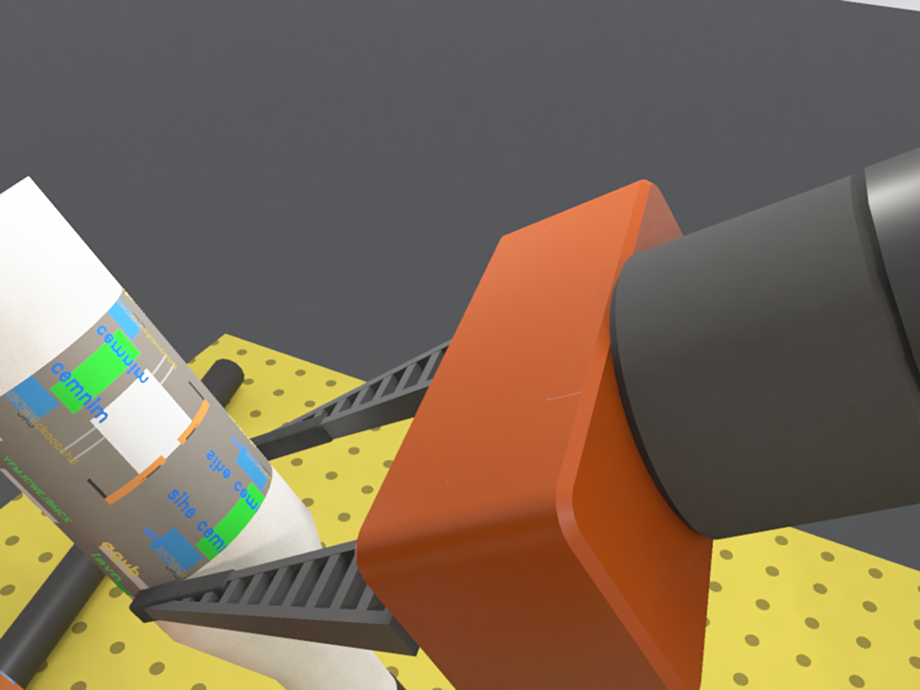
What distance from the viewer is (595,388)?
180 mm

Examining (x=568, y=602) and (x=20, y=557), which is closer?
(x=568, y=602)

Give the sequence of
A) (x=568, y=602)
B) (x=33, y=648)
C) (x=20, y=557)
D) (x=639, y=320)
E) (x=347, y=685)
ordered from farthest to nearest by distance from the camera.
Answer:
(x=20, y=557) > (x=33, y=648) > (x=347, y=685) > (x=639, y=320) > (x=568, y=602)

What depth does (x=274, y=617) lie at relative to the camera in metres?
0.222

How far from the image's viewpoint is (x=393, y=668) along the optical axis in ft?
1.566

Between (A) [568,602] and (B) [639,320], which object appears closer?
(A) [568,602]

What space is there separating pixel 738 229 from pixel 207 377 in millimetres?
503

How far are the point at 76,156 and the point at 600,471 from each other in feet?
8.522

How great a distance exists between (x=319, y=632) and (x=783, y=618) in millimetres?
373

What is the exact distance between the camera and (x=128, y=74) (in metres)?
3.012

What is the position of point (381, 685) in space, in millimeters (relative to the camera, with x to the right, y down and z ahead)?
(-28, 122, 328)

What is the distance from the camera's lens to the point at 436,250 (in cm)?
210.1

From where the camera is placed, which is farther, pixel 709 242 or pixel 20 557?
pixel 20 557

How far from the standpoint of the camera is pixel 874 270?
16.2 cm

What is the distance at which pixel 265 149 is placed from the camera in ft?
8.351

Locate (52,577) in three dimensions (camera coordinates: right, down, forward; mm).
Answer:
(-218, 124, 487)

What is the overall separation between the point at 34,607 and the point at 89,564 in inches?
1.40

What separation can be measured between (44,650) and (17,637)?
1.5 cm

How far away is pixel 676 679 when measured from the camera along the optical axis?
172 mm

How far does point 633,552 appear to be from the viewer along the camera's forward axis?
0.172 m

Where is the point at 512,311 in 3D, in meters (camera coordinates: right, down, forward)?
(0.013, -0.008, 0.225)

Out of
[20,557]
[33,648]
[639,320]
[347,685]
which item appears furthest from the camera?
[20,557]

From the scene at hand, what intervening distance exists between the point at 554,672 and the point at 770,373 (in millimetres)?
71
